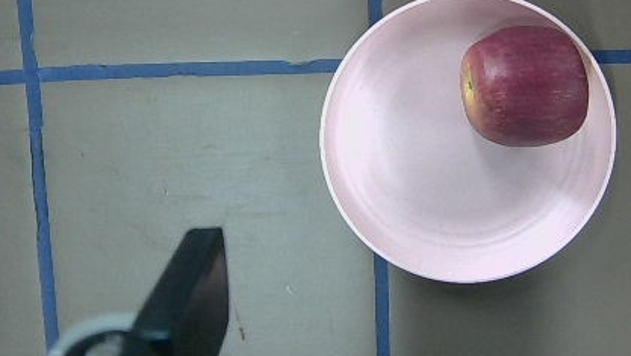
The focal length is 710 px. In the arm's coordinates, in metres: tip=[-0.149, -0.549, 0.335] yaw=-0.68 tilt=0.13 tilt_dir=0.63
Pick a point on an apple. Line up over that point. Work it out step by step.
Apple: pixel (522, 73)
Going straight down, the gripper lands at: (399, 90)
Error right in the image ≈ 0.071 m
Error up in the image ≈ 0.016 m
Image right, in the arm's axes = (cos(yaw), sin(yaw)) = (cos(-0.68), sin(-0.68)) = (0.778, -0.629)
Image up, in the arm's axes = (-sin(yaw), cos(yaw)) = (0.629, 0.778)
Move = error right * image right + error up * image up = 0.071 * (0.778, -0.629) + 0.016 * (0.629, 0.778) = (0.065, -0.032) m
New position = tip + move = (-0.149, -0.549) + (0.065, -0.032) = (-0.084, -0.581) m
Distance to move = sqrt(0.065^2 + (-0.032)^2) = 0.072 m
Lined up to begin with (within 0.02 m)? 0.072 >= 0.02, so no
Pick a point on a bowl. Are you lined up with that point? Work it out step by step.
Bowl: pixel (456, 206)
Going straight down, the gripper lands at: (399, 90)
Error right in the image ≈ 0.039 m
Error up in the image ≈ -0.083 m
Image right, in the arm's axes = (cos(yaw), sin(yaw)) = (cos(-0.68), sin(-0.68)) = (0.778, -0.629)
Image up, in the arm's axes = (-sin(yaw), cos(yaw)) = (0.629, 0.778)
Move = error right * image right + error up * image up = 0.039 * (0.778, -0.629) + (-0.083) * (0.629, 0.778) = (-0.022, -0.089) m
New position = tip + move = (-0.149, -0.549) + (-0.022, -0.089) = (-0.171, -0.638) m
Distance to move = sqrt((-0.022)^2 + (-0.089)^2) = 0.092 m
Lined up (within 0.02 m)? 0.092 >= 0.02, so no
